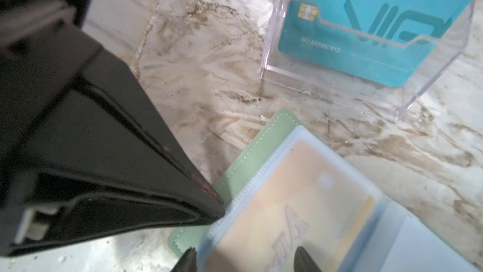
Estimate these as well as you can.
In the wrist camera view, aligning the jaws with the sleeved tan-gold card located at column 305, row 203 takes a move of 35 mm right and 14 mm up.
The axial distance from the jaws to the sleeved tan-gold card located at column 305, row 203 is 21 mm.
